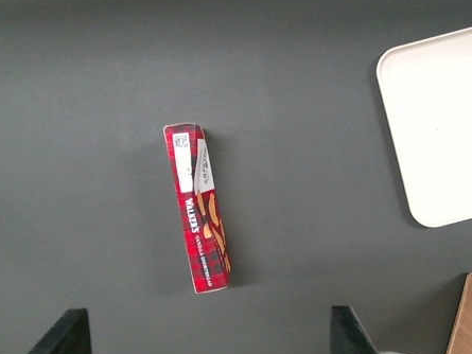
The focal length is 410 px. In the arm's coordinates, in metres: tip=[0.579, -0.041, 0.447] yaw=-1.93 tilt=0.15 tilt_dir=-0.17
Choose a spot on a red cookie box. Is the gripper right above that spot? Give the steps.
Red cookie box: at (196, 209)
Spot straight below the gripper: (236, 207)
Error right in the picture ≈ -0.046 m
Error up in the picture ≈ 0.007 m
Picture right, in the arm's axes = (cos(yaw), sin(yaw)) = (cos(-1.93), sin(-1.93)) = (-0.352, -0.936)
Picture up, in the arm's axes = (-sin(yaw), cos(yaw)) = (0.936, -0.352)
Move = error right · picture right + error up · picture up = -0.046 · (-0.352, -0.936) + 0.007 · (0.936, -0.352) = (0.023, 0.041) m
Goal = tip + move = (0.579, -0.041) + (0.023, 0.041) = (0.602, 0.000) m
Length of the move = √(0.023² + 0.041²) = 0.047 m
Lined up (within 0.02 m)? 0.047 ≥ 0.02, so no
